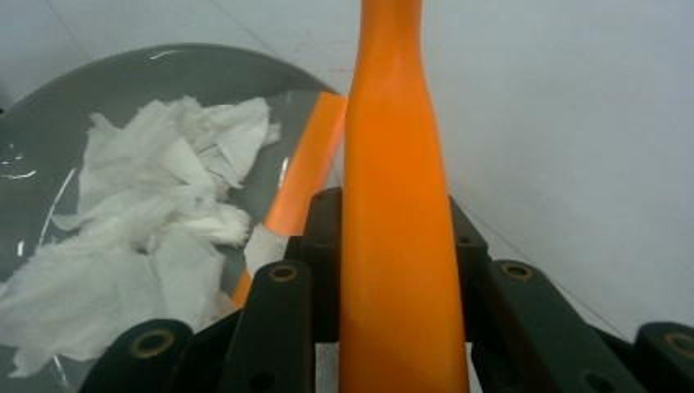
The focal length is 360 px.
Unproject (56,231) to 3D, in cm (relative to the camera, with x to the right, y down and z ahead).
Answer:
(-14.3, 1.7, 17.4)

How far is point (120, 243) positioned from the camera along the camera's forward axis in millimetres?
154

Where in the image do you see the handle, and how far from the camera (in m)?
(396, 164), 0.085 m

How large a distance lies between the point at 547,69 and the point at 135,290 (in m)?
0.211

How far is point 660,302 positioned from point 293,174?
145mm

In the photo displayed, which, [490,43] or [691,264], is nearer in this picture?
[691,264]

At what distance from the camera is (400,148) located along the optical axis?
0.087 m

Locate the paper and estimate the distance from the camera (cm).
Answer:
(154, 221), 15.6 cm

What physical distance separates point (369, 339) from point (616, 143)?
14.2cm

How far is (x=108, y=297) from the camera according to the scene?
0.476 feet

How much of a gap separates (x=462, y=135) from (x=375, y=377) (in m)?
0.124

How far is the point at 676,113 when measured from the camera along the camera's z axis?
14.7 centimetres

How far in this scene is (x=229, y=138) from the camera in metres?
0.174

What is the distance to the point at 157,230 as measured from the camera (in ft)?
0.509

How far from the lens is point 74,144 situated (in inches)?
7.11

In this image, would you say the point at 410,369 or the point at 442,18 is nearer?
the point at 410,369

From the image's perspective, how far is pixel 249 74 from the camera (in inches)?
7.64

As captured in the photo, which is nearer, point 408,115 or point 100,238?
point 408,115

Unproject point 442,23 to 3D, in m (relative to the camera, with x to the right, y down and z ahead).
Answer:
(0.054, -0.096, 0.196)
